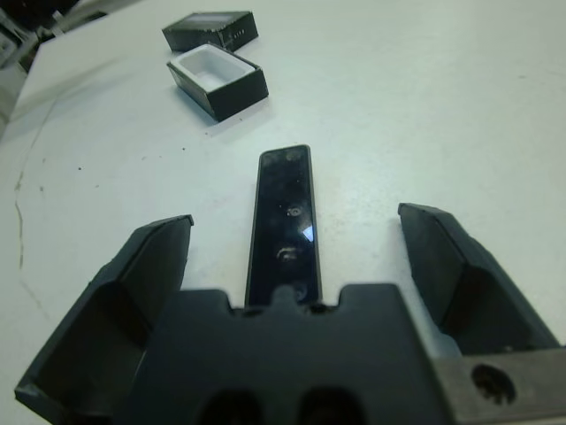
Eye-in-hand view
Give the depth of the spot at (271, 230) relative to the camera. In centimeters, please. It's 11.3 centimeters away.
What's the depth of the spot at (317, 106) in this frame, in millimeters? 191 millimeters from the camera.
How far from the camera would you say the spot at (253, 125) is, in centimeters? 19.4 centimeters, roughly.
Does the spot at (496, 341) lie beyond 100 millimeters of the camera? no
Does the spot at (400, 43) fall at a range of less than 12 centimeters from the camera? no
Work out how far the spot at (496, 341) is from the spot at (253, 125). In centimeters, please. Close to 18.4 centimeters.
